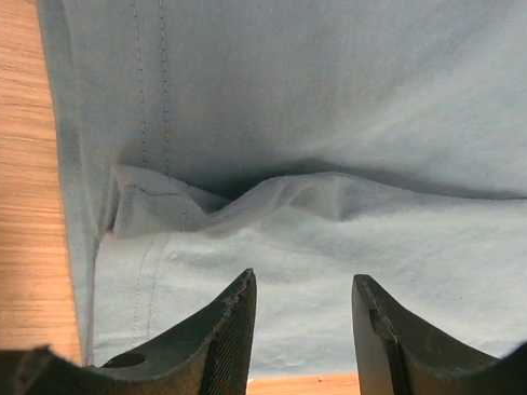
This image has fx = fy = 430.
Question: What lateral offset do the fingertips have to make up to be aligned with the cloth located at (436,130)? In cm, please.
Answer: 5.0cm right.

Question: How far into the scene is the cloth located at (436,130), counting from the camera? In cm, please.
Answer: 16.1cm, roughly.

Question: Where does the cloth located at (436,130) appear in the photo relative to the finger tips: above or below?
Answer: The cloth located at (436,130) appears above the finger tips in the photo.

